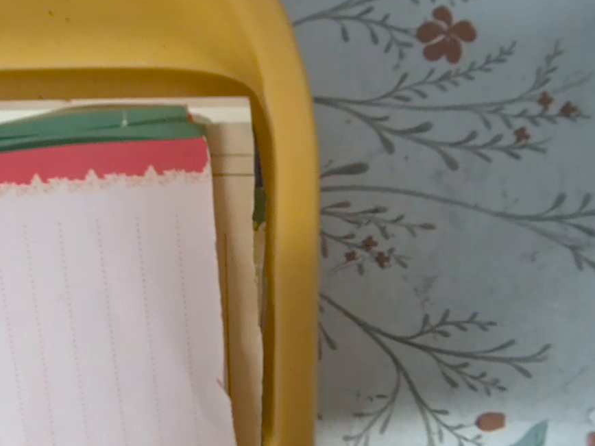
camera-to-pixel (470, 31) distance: 136 millimetres.
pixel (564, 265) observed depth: 133 millimetres.
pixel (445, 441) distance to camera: 133 millimetres.
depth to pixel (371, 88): 138 millimetres.
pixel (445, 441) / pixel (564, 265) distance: 60 millimetres.
